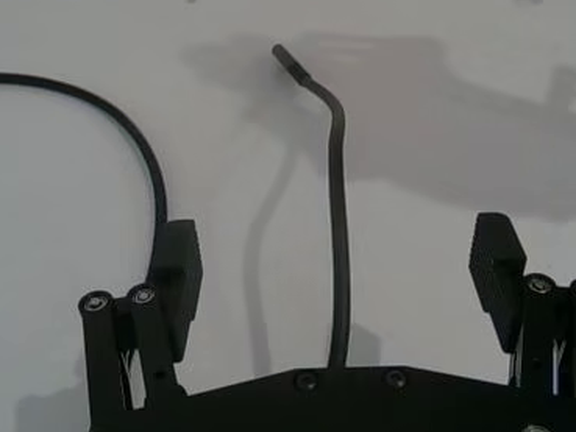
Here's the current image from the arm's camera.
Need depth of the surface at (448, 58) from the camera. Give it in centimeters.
33.8 cm
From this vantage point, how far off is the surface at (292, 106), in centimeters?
32.1 cm
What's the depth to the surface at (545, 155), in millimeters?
298 mm
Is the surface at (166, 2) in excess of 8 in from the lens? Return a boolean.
True
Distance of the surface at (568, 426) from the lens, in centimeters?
10.3 cm
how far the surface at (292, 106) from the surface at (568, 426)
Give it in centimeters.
24.1 cm
